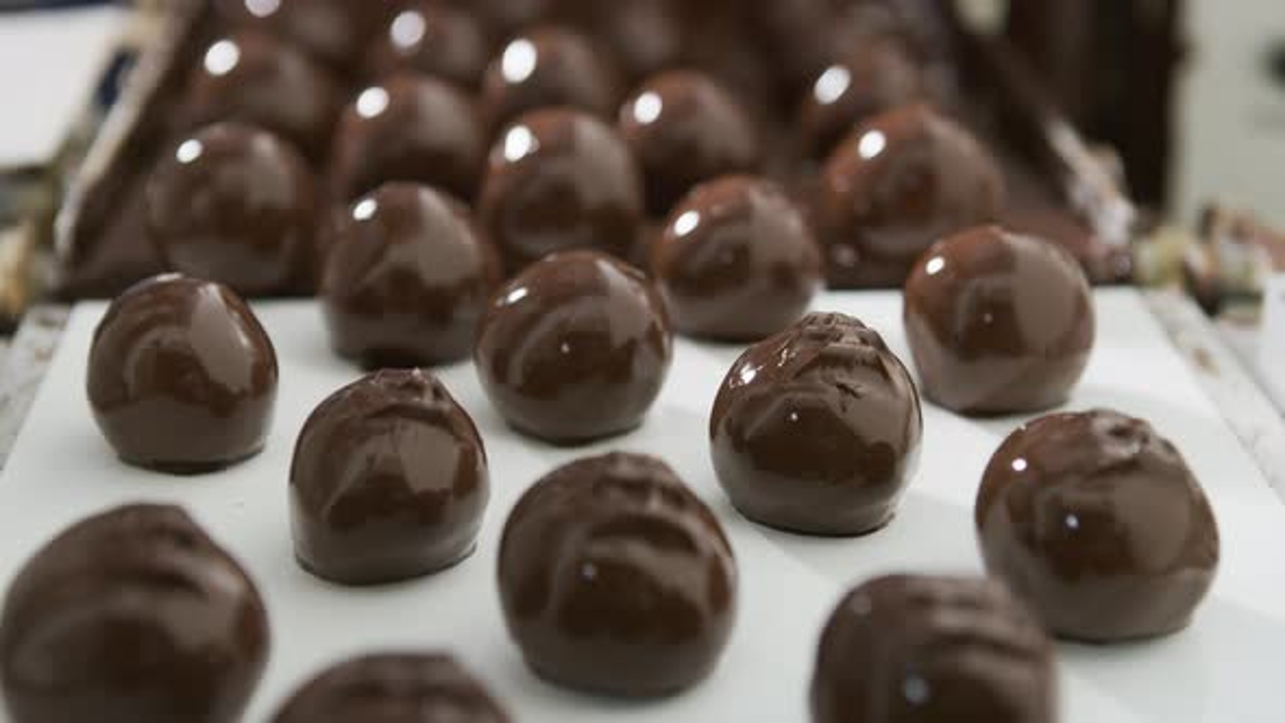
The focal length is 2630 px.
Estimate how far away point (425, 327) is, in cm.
40.3
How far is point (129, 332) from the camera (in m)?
0.366
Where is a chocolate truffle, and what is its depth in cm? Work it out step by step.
Location: (617, 578)
Endpoints: (541, 480), (698, 680)
Size in the image = sqrt((698 - 541)^2 + (680 - 480)^2) = 254 px
True size ≈ 3.0 cm
Depth = focal length * true size / size in the image = 2630 * 3.0 / 254 = 31.1 cm
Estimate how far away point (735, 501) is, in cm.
36.0
